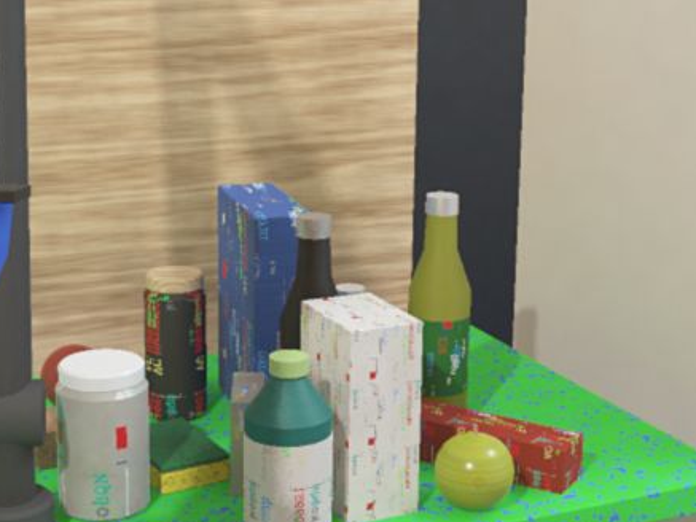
Please compare the bottle at column 287, row 462 and the spot at column 271, row 346 and say which is nearer to the camera.
Answer: bottle at column 287, row 462
The spot at column 164, row 428 is it farther from camera than the spot at column 284, row 519? Reply YES or NO.
Answer: YES.
At what distance from the camera does the jar at column 102, row 436 appear? I need it in inches.
Answer: 42.2
Can you tell how far the spot at column 13, row 94 is from the camera? I need it in inches.
Answer: 39.6
how far is it the jar at column 102, row 436 to the bottle at column 287, row 462
I need it in inches.
Answer: 6.2
please estimate depth for the spot at column 96, row 371
I need it in inches.
Answer: 42.2
Let me check the distance from the spot at column 13, row 94 to the spot at column 271, row 346. I need it in inches.
Answer: 14.6
